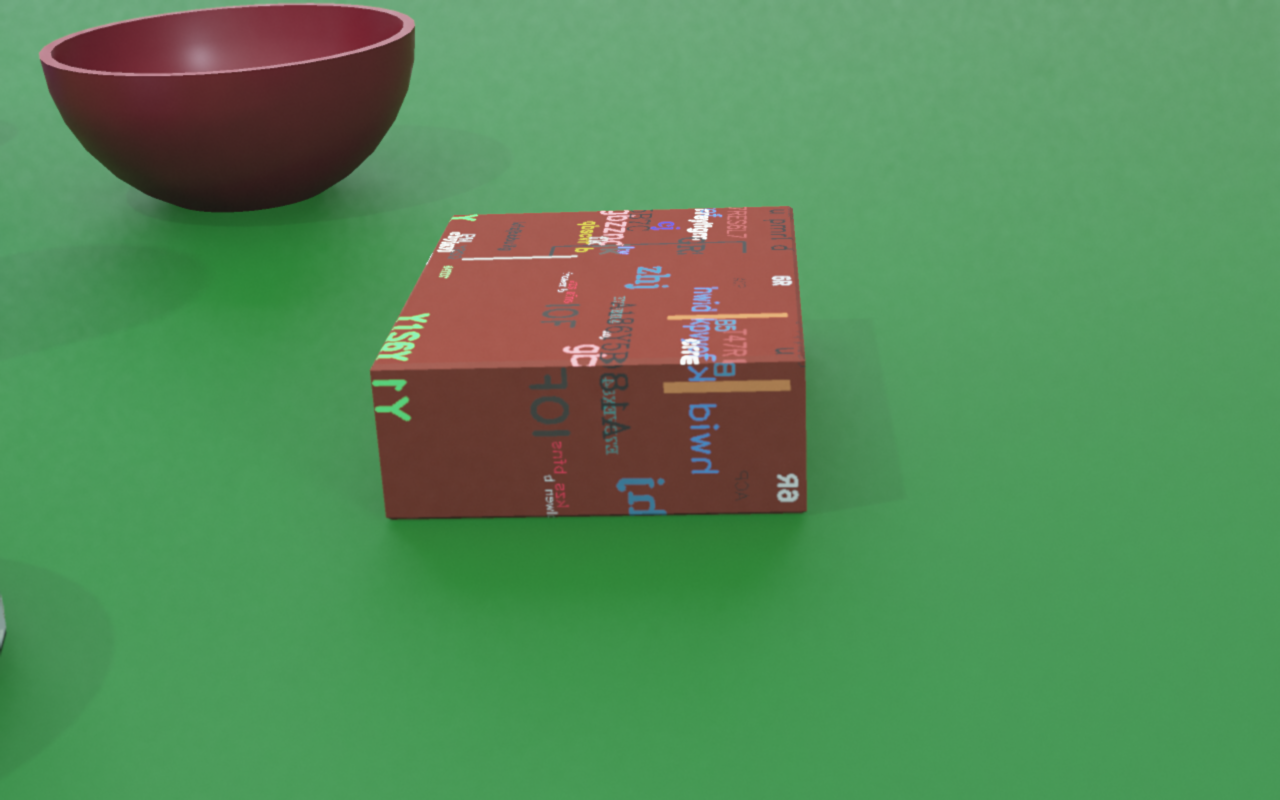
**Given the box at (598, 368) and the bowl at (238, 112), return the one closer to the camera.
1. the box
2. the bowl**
1. the box

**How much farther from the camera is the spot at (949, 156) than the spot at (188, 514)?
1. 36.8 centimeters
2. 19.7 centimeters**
2. 19.7 centimeters

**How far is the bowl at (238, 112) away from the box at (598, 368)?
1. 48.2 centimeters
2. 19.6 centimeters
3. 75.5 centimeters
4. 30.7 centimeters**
2. 19.6 centimeters

